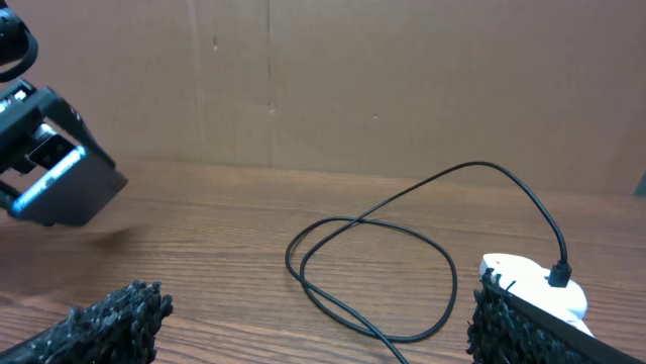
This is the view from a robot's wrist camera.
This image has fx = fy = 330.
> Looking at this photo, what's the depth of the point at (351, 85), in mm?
roughly 577 millimetres
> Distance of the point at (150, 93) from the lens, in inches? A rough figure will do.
roughly 25 inches
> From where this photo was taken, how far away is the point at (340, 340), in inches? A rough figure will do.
roughly 12 inches
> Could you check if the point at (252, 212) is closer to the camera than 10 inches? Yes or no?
no
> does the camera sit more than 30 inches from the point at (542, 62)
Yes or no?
no
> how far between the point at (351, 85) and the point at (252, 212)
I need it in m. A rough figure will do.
roughly 0.28 metres
